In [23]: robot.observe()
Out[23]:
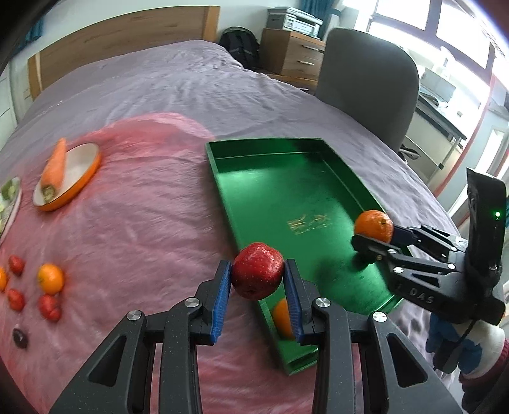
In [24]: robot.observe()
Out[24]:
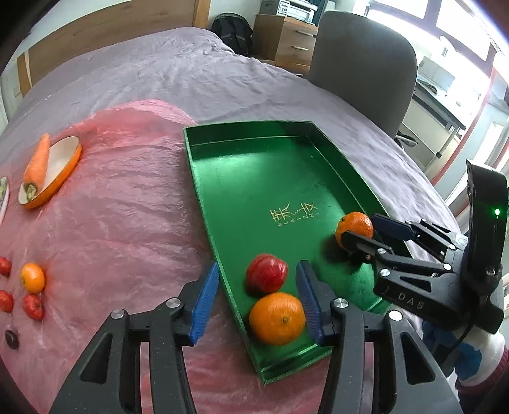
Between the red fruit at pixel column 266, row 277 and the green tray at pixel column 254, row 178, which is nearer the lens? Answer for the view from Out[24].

the red fruit

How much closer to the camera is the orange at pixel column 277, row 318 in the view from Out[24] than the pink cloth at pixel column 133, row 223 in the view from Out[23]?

6.5 centimeters

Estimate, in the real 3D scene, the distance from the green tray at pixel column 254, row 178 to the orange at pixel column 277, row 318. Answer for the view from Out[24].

roughly 17.1 centimeters

